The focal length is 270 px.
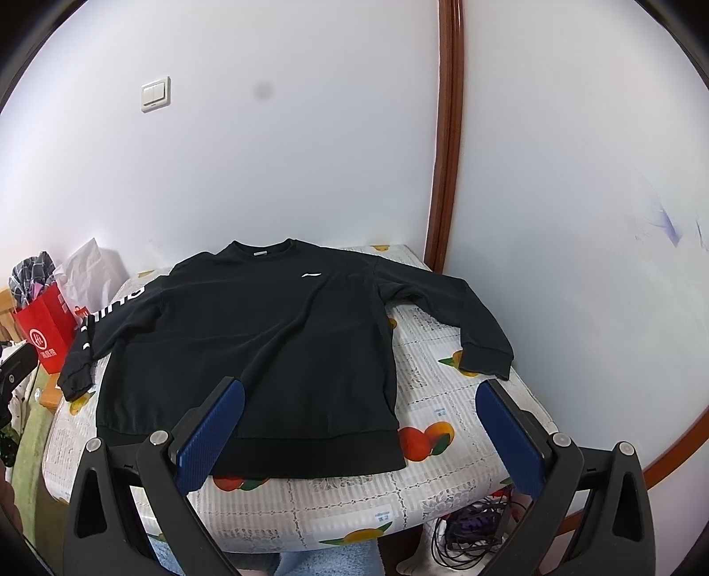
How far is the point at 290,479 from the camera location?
0.271 metres

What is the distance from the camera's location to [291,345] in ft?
1.451

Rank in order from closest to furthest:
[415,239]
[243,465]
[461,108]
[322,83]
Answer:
1. [243,465]
2. [322,83]
3. [461,108]
4. [415,239]

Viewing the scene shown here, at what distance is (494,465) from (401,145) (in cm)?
76.9

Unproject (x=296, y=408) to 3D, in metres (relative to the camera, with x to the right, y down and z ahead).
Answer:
(-0.085, 0.146, 0.342)

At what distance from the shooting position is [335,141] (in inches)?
24.99

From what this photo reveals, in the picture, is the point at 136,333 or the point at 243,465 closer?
the point at 243,465

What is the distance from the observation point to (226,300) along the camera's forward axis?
1.774 ft

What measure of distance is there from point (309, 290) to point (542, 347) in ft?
1.715

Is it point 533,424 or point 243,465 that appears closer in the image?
point 533,424

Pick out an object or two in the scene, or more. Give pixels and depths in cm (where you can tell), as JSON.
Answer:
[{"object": "small white logo", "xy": [311, 274], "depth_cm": 64.3}, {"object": "plain sleeve", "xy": [465, 319], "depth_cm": 52.0}, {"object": "tabletop", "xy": [443, 395], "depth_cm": 38.7}, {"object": "light switch", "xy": [155, 94]}, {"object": "red paper bag", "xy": [47, 328]}, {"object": "ribbed hem", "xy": [284, 452], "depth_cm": 29.0}]

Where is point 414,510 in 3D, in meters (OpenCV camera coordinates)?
(0.065, 0.247, 0.246)

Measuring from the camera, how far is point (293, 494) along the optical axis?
255mm

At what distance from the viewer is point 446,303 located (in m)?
0.563

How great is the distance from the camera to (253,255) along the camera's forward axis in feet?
2.288

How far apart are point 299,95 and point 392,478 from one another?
804 millimetres

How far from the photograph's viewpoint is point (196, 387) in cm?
35.3

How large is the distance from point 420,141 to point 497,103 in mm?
268
